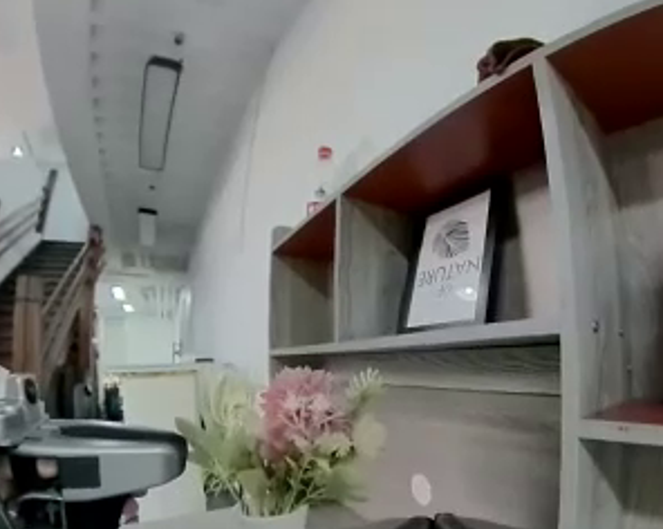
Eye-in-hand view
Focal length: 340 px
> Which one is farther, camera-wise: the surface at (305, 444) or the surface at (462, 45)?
The surface at (462, 45)
